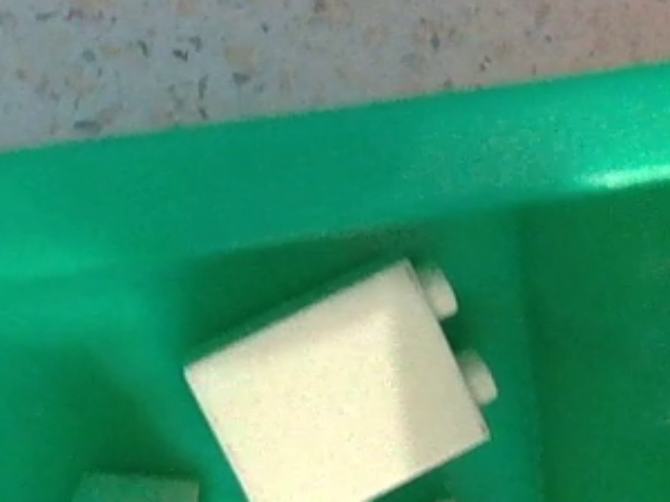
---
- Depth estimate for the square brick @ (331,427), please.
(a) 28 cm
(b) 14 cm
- b
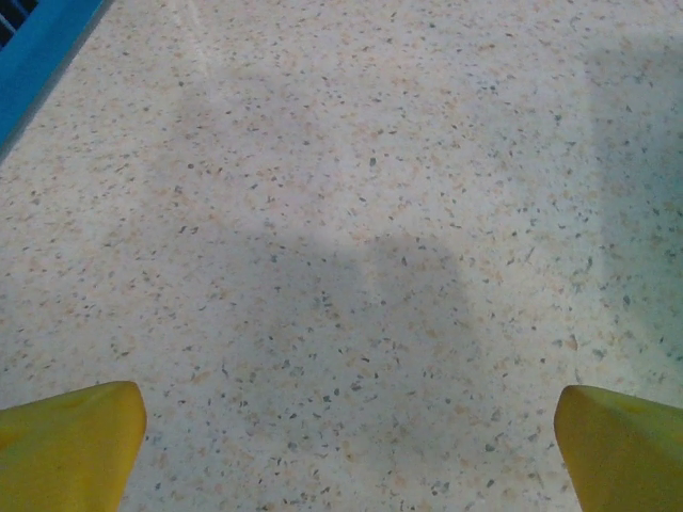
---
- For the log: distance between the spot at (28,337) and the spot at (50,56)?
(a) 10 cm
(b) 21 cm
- b
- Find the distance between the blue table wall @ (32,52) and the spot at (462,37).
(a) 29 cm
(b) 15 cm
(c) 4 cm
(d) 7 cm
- a
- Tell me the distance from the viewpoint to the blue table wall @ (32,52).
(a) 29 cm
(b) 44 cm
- a
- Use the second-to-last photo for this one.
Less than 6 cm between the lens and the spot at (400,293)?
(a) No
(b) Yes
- a
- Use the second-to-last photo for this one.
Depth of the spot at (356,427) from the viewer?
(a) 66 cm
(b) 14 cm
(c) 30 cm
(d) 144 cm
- b
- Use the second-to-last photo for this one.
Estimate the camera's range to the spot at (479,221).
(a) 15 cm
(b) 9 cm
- a
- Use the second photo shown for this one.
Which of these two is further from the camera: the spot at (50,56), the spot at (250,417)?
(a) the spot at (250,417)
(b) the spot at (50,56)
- b
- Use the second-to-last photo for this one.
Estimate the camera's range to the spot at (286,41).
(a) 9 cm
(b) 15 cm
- b
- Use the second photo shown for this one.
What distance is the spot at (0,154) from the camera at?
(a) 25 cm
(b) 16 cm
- a
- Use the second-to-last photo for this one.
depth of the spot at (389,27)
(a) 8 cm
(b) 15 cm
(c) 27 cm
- b
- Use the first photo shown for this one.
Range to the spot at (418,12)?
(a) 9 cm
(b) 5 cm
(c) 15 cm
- c
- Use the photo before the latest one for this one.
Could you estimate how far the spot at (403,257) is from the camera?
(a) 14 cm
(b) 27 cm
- a
